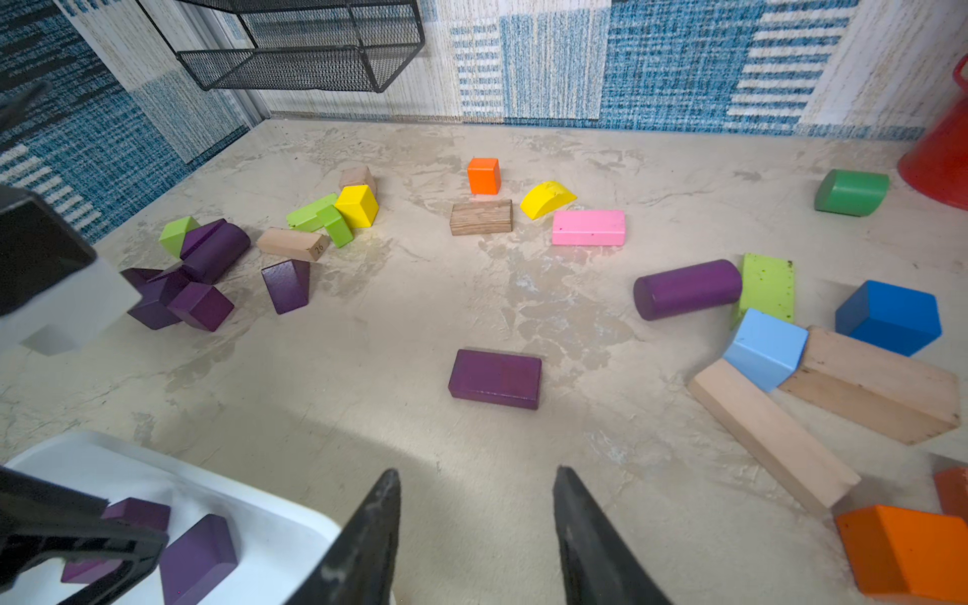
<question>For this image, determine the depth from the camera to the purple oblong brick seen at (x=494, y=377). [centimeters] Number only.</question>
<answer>22.6</answer>
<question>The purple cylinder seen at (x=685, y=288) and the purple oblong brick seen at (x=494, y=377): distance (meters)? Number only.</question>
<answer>0.140</answer>
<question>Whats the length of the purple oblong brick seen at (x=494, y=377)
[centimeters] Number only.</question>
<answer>6.0</answer>
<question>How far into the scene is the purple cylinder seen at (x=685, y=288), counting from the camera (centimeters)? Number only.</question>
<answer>22.9</answer>
